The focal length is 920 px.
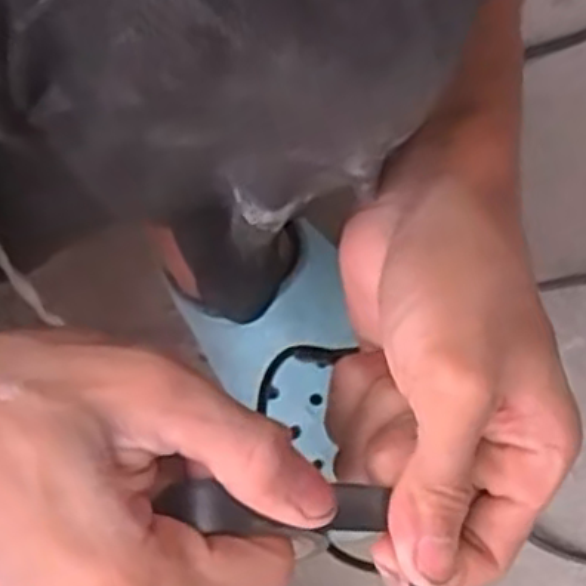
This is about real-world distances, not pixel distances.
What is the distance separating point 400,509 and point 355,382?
53mm

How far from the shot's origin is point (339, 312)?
21.50 inches

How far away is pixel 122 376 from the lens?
0.803 ft

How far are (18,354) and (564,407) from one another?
15.5 centimetres

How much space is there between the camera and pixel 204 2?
0.16 metres

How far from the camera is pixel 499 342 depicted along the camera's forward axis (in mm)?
252

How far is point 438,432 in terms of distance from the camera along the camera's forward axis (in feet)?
0.82

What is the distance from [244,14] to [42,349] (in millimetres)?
120

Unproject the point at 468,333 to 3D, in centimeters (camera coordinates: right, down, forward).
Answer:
(4.8, 1.1, 25.1)

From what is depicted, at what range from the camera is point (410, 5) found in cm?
17.6

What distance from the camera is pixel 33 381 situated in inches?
9.62

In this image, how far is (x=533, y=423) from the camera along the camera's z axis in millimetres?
269

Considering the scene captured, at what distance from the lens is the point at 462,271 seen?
10.12 inches

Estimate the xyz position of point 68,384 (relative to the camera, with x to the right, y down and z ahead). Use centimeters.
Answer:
(-5.6, 2.4, 24.4)

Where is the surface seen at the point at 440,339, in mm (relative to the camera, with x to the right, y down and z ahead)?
(40, 13, 250)
